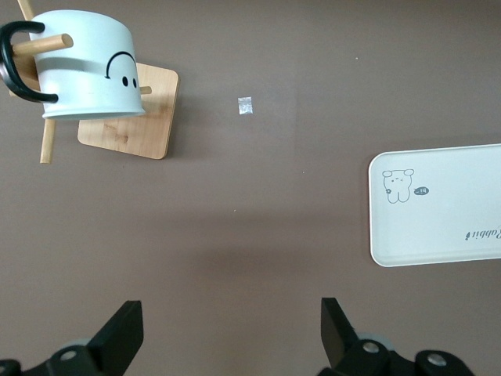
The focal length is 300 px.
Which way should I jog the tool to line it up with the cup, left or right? Left.
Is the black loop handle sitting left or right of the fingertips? Left.
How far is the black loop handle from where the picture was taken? 10.1 inches.
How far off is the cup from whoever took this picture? 10.6 inches.
